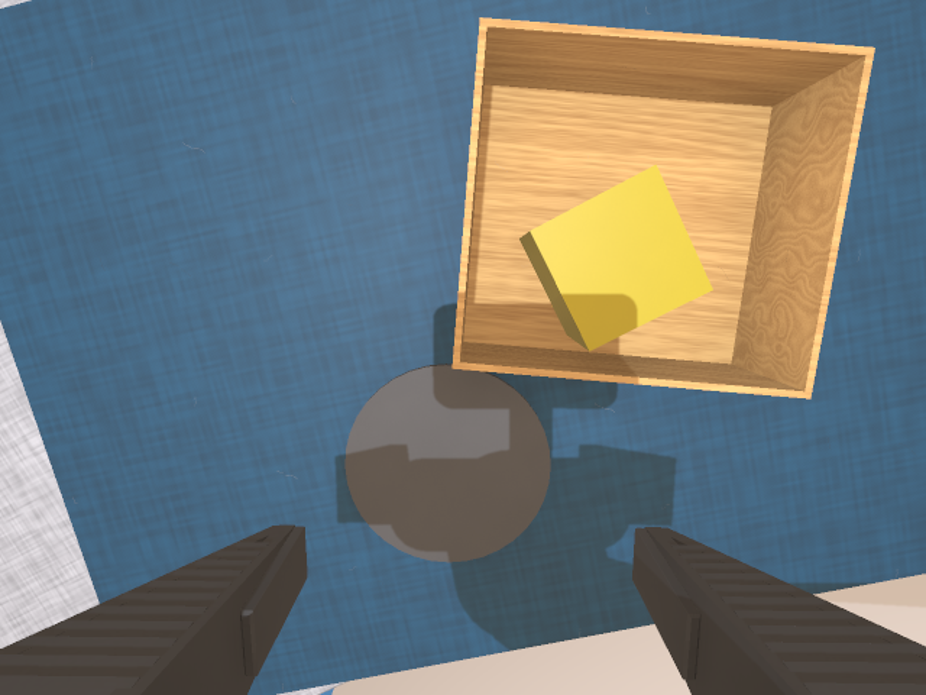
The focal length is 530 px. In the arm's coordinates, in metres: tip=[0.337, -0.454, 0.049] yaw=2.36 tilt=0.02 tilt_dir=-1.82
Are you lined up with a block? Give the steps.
Block: pixel (617, 261)
Spot straight below the gripper: (473, 393)
Offset right in the image ~ 0.055 m
Offset up in the image ~ 0.063 m
Image right, in the arm's axes = (cos(yaw), sin(yaw)) = (cos(2.36), sin(2.36)) = (-0.710, 0.704)
Image up, in the arm's axes = (-sin(yaw), cos(yaw)) = (-0.704, -0.710)
Move = offset right * image right + offset up * image up = 0.055 * (-0.710, 0.704) + 0.063 * (-0.704, -0.710) = (-0.083, -0.006) m
Goal = tip + move = (0.337, -0.454) + (-0.083, -0.006) = (0.254, -0.460) m
Length of the move = sqrt((-0.083)**2 + (-0.006)**2) = 0.083 m
Lined up (within 0.02 m)? 0.083 >= 0.02, so no
